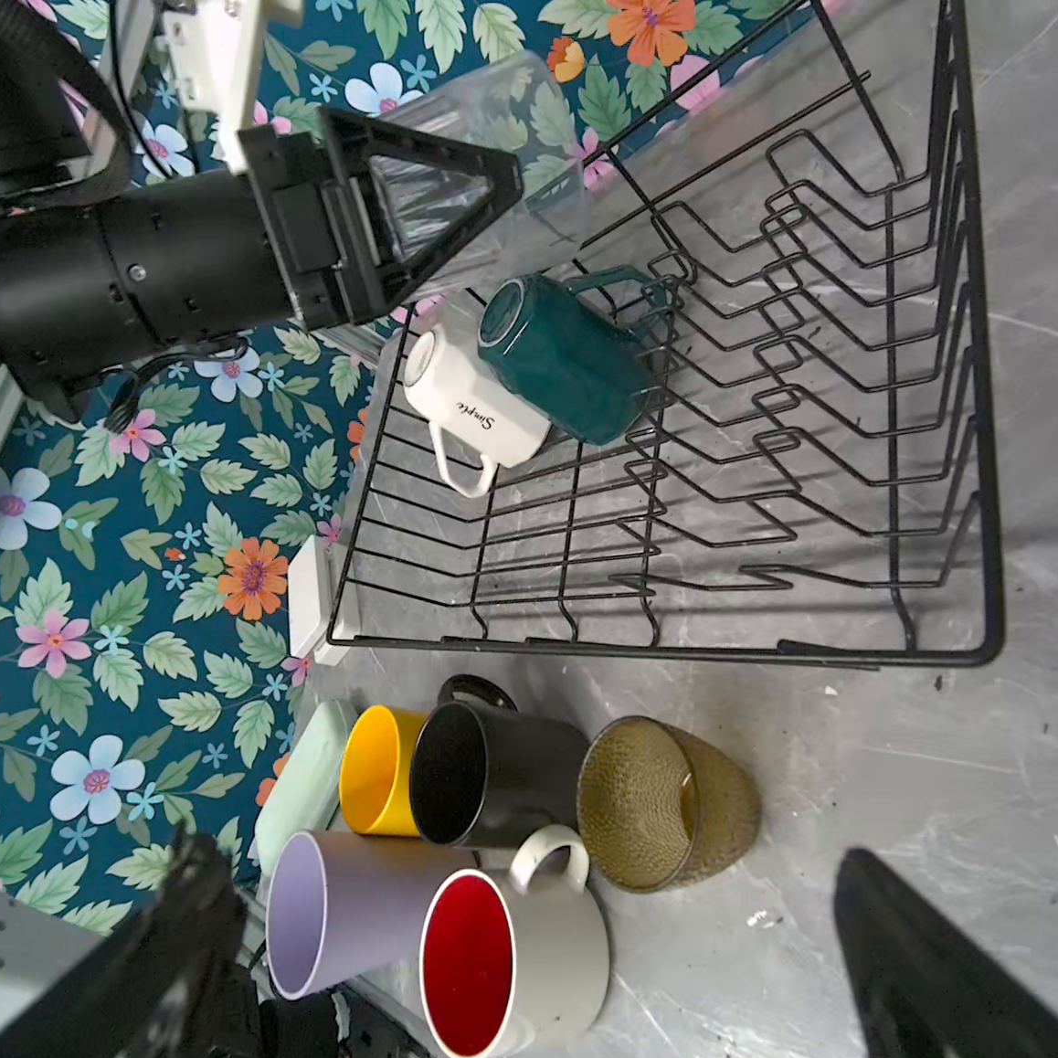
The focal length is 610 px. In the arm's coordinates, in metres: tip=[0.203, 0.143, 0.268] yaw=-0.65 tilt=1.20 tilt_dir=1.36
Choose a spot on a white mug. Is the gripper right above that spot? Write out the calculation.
White mug: at (516, 946)
Going straight down, the gripper lands at: (1003, 899)
Offset right in the image ≈ -0.198 m
Offset up in the image ≈ -0.017 m
Image right, in the arm's axes = (cos(yaw), sin(yaw)) = (cos(-0.65), sin(-0.65)) = (0.796, -0.605)
Image up, in the arm's axes = (-sin(yaw), cos(yaw)) = (0.605, 0.796)
Move = offset right · image right + offset up · image up = -0.198 · (0.796, -0.605) + (-0.017) · (0.605, 0.796) = (-0.168, 0.106) m
New position = tip + move = (0.203, 0.143) + (-0.168, 0.106) = (0.035, 0.249) m
Length of the move = √((-0.168)² + 0.106²) = 0.199 m
Lined up (within 0.02 m)? 0.199 ≥ 0.02, so no
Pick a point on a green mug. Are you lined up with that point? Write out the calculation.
Green mug: at (565, 359)
Going straight down, the gripper lands at: (1003, 899)
Offset right in the image ≈ -0.118 m
Offset up in the image ≈ 0.287 m
Image right, in the arm's axes = (cos(yaw), sin(yaw)) = (cos(-0.65), sin(-0.65)) = (0.796, -0.605)
Image up, in the arm's axes = (-sin(yaw), cos(yaw)) = (0.605, 0.796)
Move = offset right · image right + offset up · image up = -0.118 · (0.796, -0.605) + 0.287 · (0.605, 0.796) = (0.080, 0.300) m
New position = tip + move = (0.203, 0.143) + (0.080, 0.300) = (0.283, 0.443) m
Length of the move = √(0.080² + 0.300²) = 0.310 m
Lined up (within 0.02 m)? 0.310 ≥ 0.02, so no
